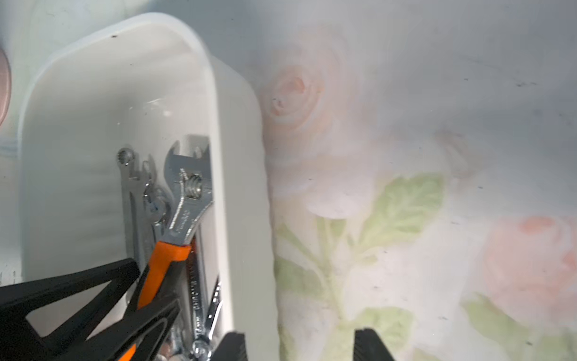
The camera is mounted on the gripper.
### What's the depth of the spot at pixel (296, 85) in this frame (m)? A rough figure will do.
approximately 0.20 metres

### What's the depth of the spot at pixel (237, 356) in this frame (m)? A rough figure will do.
approximately 0.09 metres

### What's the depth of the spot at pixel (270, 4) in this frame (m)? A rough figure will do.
approximately 0.21 metres

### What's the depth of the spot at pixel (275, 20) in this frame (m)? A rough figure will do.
approximately 0.20 metres

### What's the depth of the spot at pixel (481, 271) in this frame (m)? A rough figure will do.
approximately 0.16 metres

